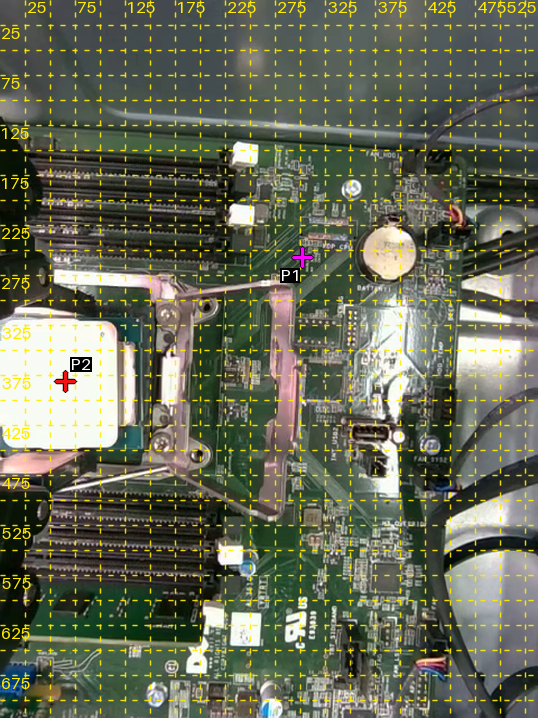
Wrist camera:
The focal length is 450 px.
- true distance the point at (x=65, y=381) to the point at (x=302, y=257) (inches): 4
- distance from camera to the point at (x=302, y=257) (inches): 7
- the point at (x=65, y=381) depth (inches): 6
